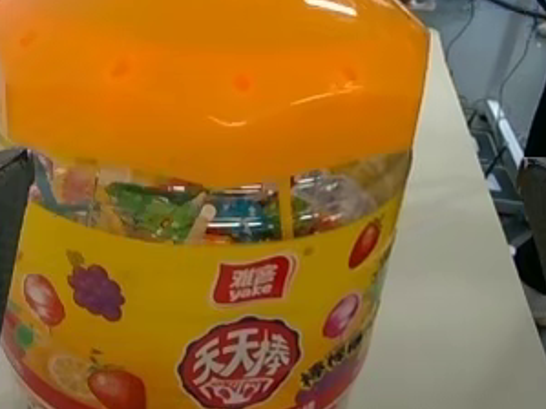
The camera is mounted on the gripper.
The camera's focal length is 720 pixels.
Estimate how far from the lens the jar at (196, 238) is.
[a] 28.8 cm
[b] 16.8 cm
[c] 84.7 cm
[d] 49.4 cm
b
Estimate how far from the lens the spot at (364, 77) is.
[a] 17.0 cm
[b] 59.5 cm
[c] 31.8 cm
a
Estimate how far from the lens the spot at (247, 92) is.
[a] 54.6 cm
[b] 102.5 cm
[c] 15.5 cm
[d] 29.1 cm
c
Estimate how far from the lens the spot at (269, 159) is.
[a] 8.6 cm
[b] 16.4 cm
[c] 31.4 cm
b
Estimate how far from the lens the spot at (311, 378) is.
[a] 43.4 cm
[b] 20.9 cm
b
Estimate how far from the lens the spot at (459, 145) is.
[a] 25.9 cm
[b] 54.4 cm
b
